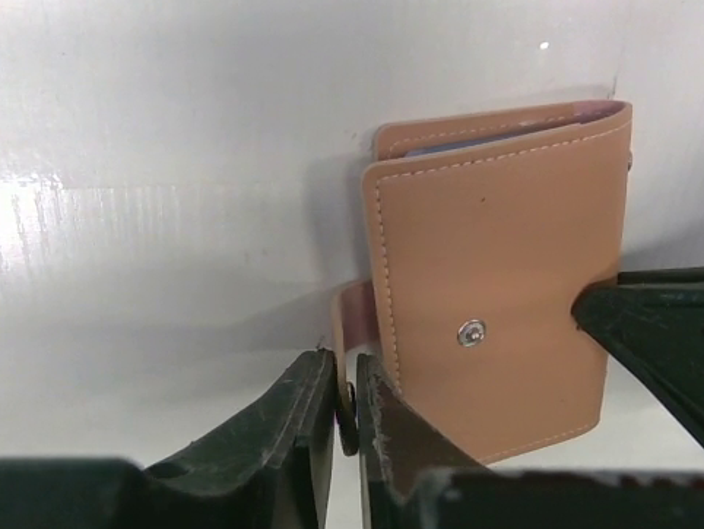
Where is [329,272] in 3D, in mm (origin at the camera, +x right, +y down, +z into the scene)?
(-6, 2, 158)

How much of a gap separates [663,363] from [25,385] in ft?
0.56

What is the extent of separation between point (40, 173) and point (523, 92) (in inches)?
4.74

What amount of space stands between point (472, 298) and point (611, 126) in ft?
0.19

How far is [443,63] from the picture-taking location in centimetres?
14.5

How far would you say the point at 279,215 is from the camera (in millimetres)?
148

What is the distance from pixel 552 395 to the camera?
0.18 metres

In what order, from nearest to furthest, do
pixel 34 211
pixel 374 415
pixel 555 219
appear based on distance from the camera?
1. pixel 374 415
2. pixel 34 211
3. pixel 555 219

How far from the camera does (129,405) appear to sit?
15.6cm

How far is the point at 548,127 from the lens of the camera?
0.16 m

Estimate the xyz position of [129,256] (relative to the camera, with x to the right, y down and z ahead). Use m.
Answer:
(-0.054, -0.002, 0.141)

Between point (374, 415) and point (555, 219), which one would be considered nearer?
point (374, 415)

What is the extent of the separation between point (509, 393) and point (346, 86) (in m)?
0.10

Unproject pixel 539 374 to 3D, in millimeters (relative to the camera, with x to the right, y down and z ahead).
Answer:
(57, 34, 172)

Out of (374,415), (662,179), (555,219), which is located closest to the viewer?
(374,415)

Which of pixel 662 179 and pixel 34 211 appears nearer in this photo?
pixel 34 211

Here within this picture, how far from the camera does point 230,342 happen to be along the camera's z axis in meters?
0.16

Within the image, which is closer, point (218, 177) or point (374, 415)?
point (374, 415)

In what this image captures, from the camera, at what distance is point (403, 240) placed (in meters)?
0.14

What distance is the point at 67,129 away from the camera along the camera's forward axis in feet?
0.41

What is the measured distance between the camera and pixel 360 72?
0.14m

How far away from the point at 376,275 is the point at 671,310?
8.2cm

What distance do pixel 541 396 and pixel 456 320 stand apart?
4.5 centimetres
